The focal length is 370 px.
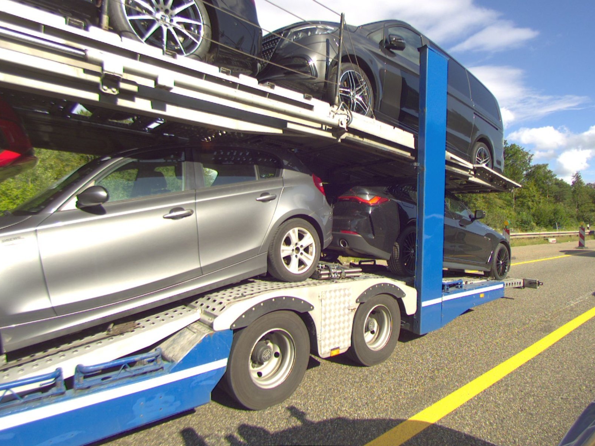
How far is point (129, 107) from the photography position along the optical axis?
2490 mm

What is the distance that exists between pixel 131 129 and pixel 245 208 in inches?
82.6

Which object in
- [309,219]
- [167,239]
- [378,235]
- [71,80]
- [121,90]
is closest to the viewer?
[71,80]

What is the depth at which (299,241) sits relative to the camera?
12.2 feet

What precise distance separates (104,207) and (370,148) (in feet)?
8.61

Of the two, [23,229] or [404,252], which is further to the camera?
[404,252]

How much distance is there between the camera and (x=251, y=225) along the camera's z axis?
3.26 meters

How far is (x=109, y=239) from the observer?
2.57 meters

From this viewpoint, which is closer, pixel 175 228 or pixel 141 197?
pixel 141 197

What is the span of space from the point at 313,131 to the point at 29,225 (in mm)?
2248

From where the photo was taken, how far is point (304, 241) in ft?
12.1

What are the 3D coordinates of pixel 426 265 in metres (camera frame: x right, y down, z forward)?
(1.54, 0.49, 4.37)

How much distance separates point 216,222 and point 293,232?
81 cm

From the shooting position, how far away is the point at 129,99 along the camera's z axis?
96.8 inches

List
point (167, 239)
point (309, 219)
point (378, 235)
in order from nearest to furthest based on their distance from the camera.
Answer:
point (167, 239) < point (309, 219) < point (378, 235)

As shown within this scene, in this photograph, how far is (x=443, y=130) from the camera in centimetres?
456

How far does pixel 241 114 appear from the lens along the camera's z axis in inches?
117

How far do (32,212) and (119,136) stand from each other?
1858 millimetres

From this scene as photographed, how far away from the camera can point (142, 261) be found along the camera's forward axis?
2707 mm

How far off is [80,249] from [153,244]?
457mm

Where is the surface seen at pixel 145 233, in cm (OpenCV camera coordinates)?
(-110, 7, 271)

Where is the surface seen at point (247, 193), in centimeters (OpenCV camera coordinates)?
(-43, -25, 324)

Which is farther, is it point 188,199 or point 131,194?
point 188,199
